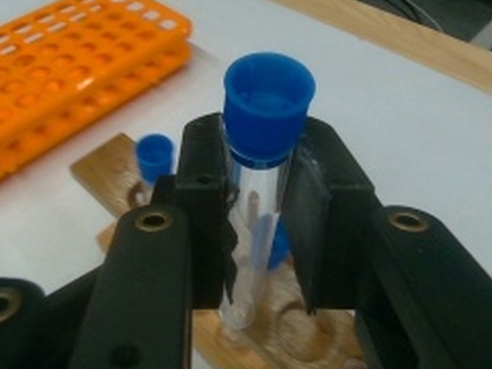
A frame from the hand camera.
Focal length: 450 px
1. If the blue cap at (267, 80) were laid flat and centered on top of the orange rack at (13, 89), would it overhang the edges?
no
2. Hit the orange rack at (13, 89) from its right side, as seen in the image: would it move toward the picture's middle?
no
